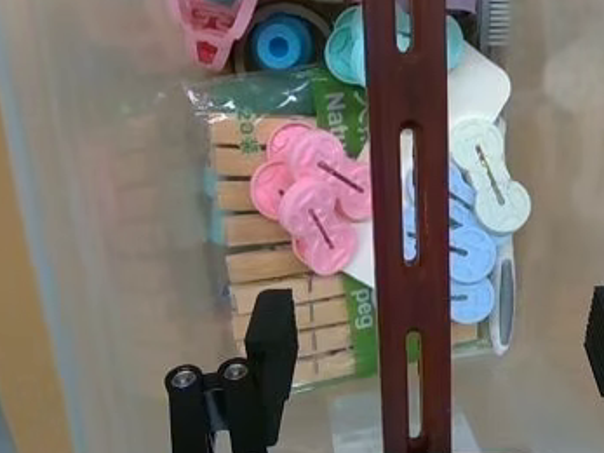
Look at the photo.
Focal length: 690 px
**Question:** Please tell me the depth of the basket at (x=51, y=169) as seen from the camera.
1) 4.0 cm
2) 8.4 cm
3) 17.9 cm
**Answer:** 3) 17.9 cm

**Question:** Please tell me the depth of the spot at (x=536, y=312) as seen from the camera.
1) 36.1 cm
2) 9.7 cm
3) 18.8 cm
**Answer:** 1) 36.1 cm

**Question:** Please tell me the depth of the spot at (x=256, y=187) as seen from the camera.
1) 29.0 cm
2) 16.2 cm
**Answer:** 1) 29.0 cm

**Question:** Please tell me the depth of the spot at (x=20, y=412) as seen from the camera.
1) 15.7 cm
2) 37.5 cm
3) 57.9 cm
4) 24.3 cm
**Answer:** 2) 37.5 cm

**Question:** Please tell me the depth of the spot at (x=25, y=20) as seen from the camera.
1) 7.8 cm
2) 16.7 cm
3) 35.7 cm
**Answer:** 2) 16.7 cm

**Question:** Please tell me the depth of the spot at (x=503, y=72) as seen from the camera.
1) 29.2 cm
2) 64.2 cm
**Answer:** 1) 29.2 cm

